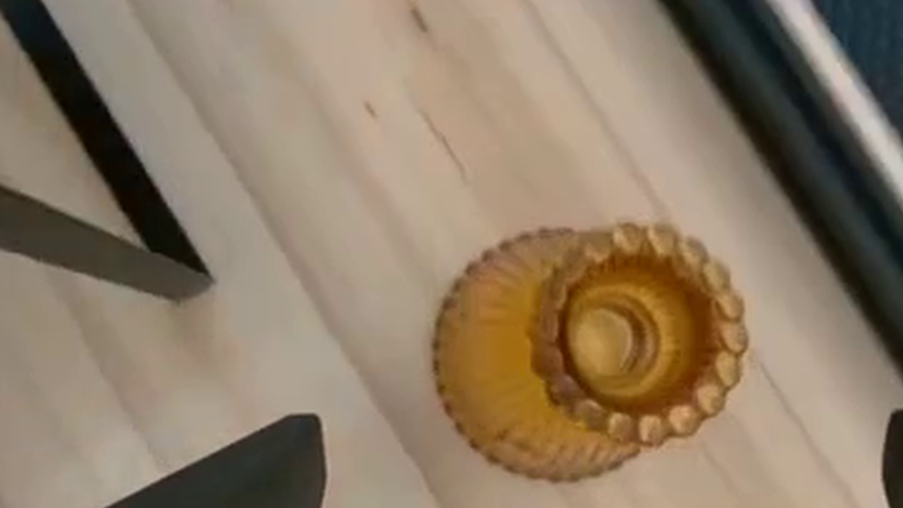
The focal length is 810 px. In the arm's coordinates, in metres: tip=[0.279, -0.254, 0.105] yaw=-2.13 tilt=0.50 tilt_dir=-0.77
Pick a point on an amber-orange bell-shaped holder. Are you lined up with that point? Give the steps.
Amber-orange bell-shaped holder: at (586, 329)
Going straight down, the gripper lands at: (575, 438)
Offset right in the picture ~ 0.003 m
Offset up in the picture ~ 0.020 m
Picture right, in the arm's axes = (cos(yaw), sin(yaw)) = (cos(-2.13), sin(-2.13)) = (-0.531, -0.848)
Picture up, in the arm's axes = (-sin(yaw), cos(yaw)) = (0.848, -0.531)
Move = offset right * picture right + offset up * picture up = 0.003 * (-0.531, -0.848) + 0.020 * (0.848, -0.531) = (0.015, -0.013) m
Goal = tip + move = (0.279, -0.254) + (0.015, -0.013) = (0.294, -0.267) m
Distance to move = sqrt(0.015**2 + (-0.013)**2) = 0.01985 m
Lined up (within 0.02 m)? 0.01985 < 0.02, so yes
